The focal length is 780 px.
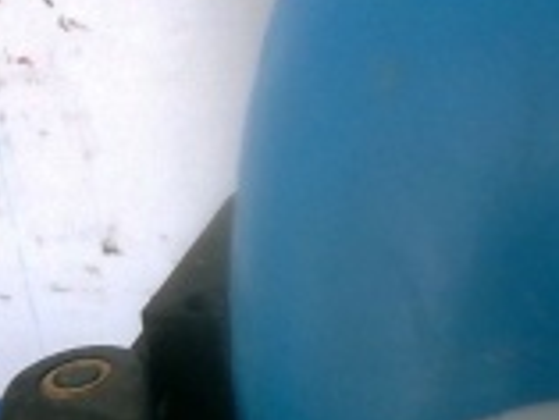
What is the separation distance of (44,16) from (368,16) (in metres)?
0.256

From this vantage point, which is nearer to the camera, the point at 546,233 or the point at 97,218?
the point at 546,233

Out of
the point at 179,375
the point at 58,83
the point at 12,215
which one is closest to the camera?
the point at 179,375

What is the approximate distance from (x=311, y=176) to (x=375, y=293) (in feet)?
0.039

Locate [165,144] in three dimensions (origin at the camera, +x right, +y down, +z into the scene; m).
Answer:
(-0.041, -0.025, 0.307)

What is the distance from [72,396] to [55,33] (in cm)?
24.8

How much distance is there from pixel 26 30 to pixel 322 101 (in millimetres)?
260

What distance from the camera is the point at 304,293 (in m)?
0.069

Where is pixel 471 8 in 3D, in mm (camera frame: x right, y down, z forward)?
(16, -17, 65)

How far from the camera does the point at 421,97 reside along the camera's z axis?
0.065 metres

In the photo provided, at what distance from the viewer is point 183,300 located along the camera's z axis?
8.5 cm

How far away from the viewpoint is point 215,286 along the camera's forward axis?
86 mm

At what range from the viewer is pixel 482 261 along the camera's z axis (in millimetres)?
62

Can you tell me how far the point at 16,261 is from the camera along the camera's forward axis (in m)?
0.348

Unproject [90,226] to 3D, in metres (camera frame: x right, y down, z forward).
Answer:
(-0.073, 0.006, 0.331)

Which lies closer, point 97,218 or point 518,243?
point 518,243

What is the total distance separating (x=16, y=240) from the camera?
34.4 centimetres

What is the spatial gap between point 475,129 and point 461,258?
0.035 ft

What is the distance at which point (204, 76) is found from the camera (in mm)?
292

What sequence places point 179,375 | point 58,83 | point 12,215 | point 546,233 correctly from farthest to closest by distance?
point 12,215
point 58,83
point 179,375
point 546,233

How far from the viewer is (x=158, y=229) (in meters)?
0.323
